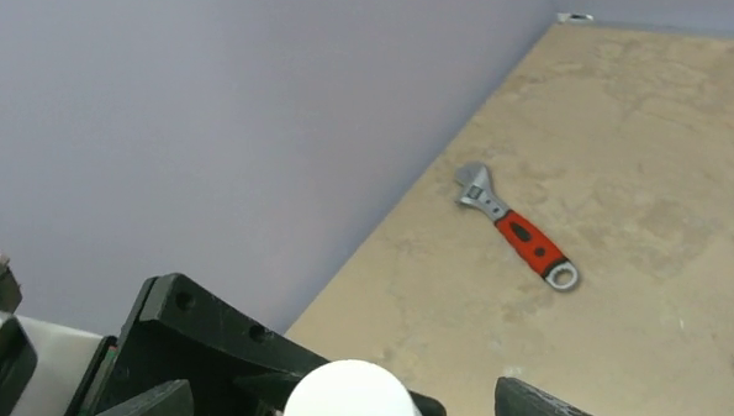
The camera sees the surface at x=500, y=301 at a depth of 0.608 m.
The surface at x=534, y=22 is at a depth of 0.854 m.
Measured from the camera, the surface at x=573, y=395 is 0.499 m away.
Between the surface at x=515, y=32 and the surface at x=40, y=272, the one lying at greater depth is the surface at x=515, y=32.
The offset in depth of the surface at x=312, y=156 relative to the surface at x=4, y=26 is 0.216 m.
